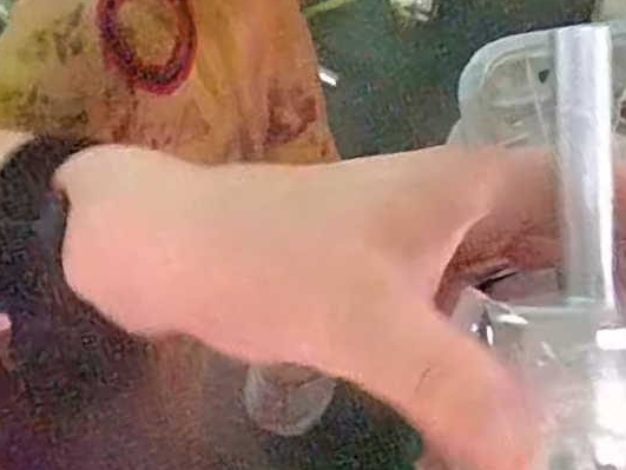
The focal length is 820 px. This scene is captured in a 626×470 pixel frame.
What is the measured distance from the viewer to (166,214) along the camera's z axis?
21.0 cm

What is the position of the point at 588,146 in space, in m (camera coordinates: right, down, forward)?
(0.065, -0.021, 0.193)

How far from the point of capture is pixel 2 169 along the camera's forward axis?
0.23 meters

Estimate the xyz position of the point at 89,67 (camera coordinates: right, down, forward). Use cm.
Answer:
(-9.3, -6.9, 34.9)

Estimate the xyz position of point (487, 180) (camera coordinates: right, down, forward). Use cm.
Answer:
(4.3, -1.3, 20.2)

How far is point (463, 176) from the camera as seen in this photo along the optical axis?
202 millimetres

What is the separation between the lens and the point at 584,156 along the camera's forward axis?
0.633 ft

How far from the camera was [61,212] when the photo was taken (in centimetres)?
22.0

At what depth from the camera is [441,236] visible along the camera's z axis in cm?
19.7

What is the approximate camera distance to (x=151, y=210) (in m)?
0.21

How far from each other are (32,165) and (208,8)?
0.462 feet

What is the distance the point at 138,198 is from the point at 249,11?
0.571 feet

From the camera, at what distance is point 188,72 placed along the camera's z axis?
355mm

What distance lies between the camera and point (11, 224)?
225mm

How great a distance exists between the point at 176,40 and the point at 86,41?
36 millimetres
